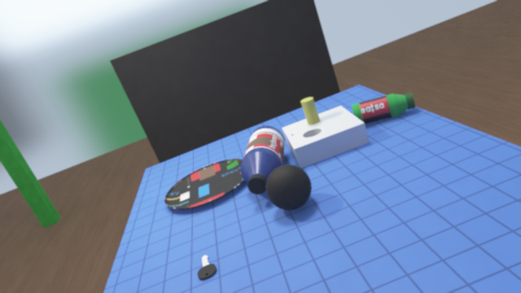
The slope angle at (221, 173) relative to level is 0°.
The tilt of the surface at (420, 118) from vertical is 90°.
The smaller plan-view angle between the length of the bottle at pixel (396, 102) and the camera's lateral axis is 11°.
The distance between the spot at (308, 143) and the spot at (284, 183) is 0.161 meters.
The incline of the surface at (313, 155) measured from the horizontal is 90°.
